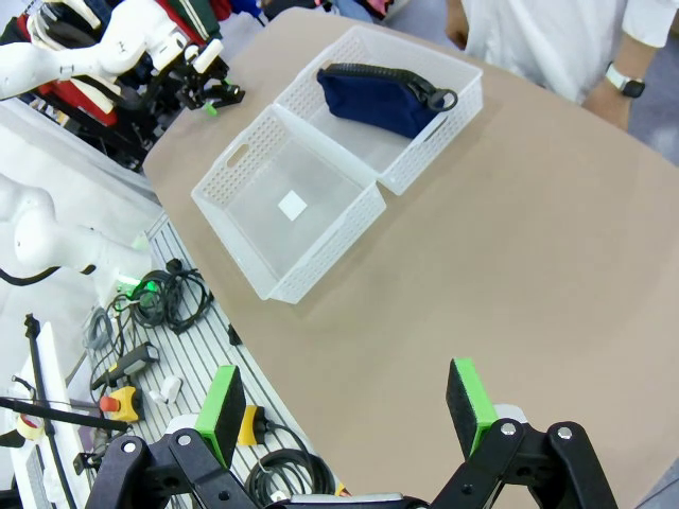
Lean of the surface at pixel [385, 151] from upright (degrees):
89
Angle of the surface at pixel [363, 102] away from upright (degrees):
15
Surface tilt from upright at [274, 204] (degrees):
89
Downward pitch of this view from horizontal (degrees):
55
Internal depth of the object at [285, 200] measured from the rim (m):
0.072
